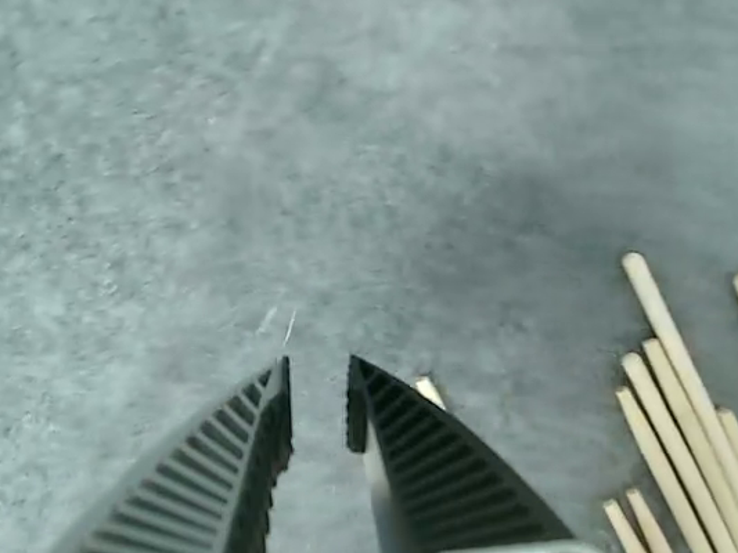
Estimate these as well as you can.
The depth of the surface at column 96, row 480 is 0.203 m.
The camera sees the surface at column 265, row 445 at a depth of 0.106 m.
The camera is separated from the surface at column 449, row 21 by 0.192 m.
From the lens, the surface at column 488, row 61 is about 0.194 m away.
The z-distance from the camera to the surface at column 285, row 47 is 0.192 m.
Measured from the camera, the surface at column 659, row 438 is 0.205 m away.
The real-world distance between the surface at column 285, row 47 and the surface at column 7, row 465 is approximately 0.163 m.
